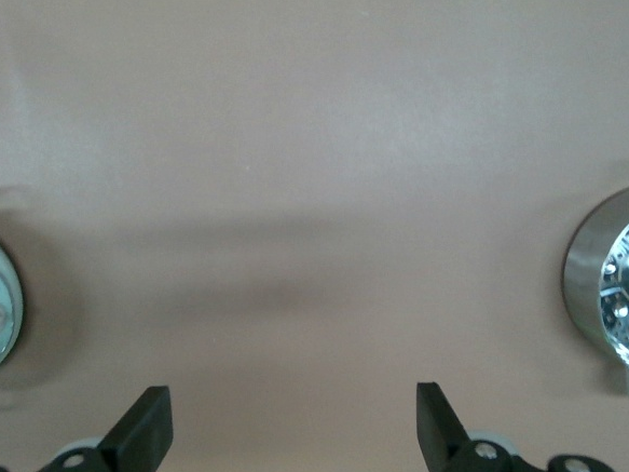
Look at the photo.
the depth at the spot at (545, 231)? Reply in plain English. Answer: The range from the camera to the spot at (545, 231) is 20.3 inches.
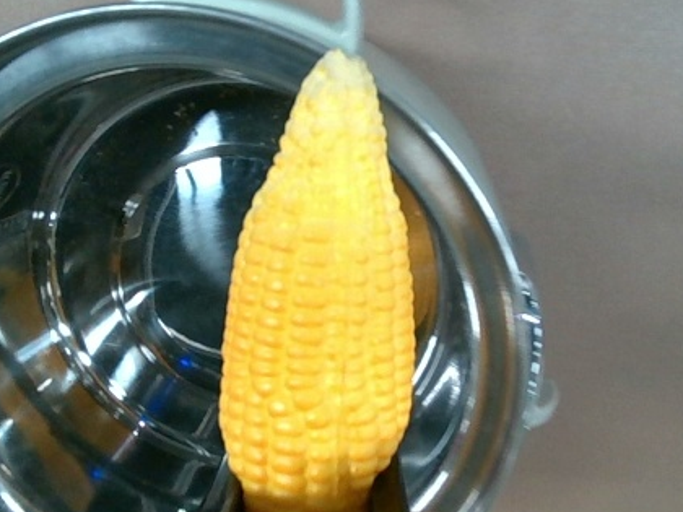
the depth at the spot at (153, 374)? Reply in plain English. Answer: The range from the camera to the spot at (153, 374) is 12.1 inches.
